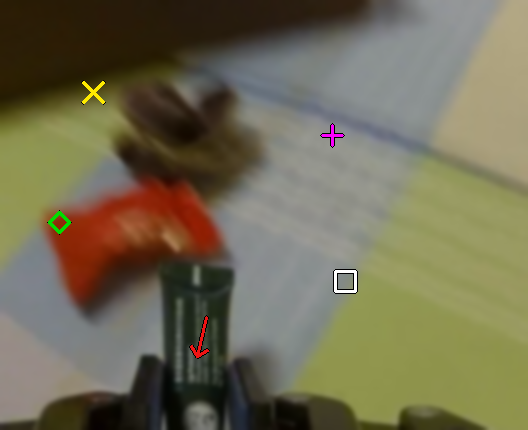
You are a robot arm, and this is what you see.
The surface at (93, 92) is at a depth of 0.325 meters.
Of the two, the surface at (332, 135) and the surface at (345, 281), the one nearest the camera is the surface at (345, 281).
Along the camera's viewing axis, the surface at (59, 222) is 0.245 meters out.
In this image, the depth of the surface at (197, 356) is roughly 0.132 meters.
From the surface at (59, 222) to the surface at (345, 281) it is 0.127 meters.
